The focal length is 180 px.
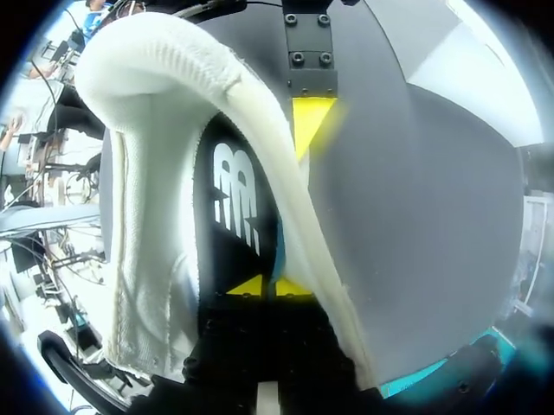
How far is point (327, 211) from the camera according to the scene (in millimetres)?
122

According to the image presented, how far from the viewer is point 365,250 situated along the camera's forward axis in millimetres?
120

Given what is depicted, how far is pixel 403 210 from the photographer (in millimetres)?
113

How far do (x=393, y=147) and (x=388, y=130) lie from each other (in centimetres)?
1.3

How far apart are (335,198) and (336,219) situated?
1.4 cm

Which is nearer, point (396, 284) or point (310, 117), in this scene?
point (310, 117)

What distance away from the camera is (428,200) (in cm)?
10.8

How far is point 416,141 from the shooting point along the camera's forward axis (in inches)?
4.17

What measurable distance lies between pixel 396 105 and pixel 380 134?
1.43 inches

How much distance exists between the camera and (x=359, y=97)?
0.111m

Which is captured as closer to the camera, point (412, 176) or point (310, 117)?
point (310, 117)

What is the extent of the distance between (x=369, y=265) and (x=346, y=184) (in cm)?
6.4

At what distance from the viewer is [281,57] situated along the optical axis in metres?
0.118

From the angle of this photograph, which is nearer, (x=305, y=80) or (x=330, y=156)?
(x=305, y=80)

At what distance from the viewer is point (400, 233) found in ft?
0.375

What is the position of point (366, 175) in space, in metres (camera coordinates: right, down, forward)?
(0.068, -0.023, 0.116)

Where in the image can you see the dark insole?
(234, 191)

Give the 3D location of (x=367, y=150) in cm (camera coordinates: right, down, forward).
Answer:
(6.9, -4.2, 11.4)
